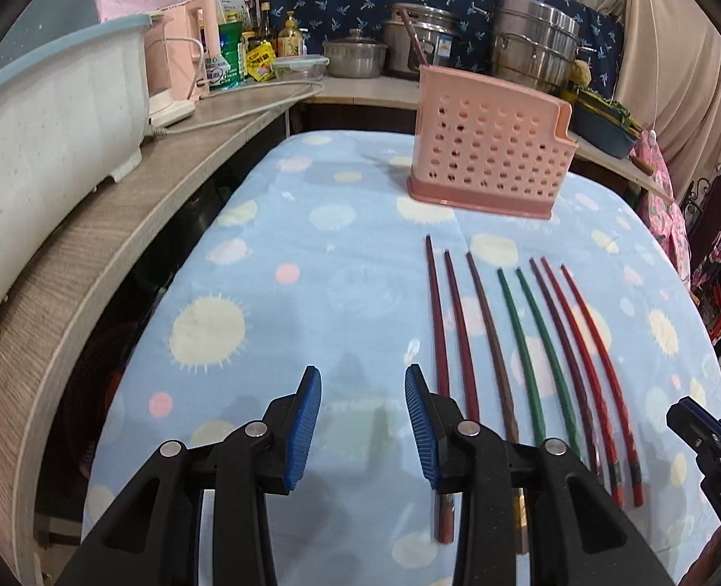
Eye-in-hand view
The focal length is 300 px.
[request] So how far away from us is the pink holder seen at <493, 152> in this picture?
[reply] In this image, the depth of the pink holder seen at <493, 152> is roughly 252 millimetres.
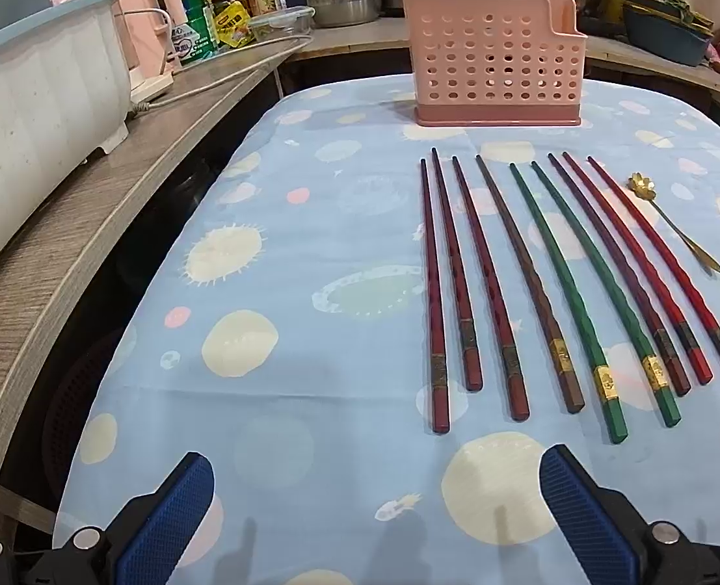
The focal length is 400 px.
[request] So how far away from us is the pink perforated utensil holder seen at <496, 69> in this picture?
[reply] In this image, the depth of the pink perforated utensil holder seen at <496, 69> is roughly 335 millimetres.
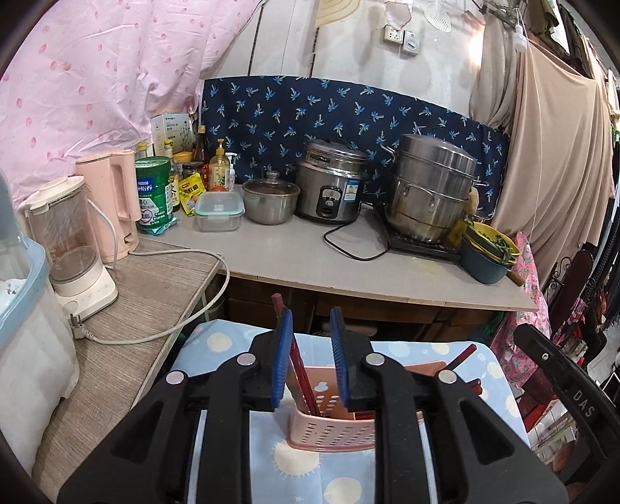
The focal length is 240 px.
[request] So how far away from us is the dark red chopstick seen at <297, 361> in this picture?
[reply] In this image, the depth of the dark red chopstick seen at <297, 361> is roughly 211 millimetres.
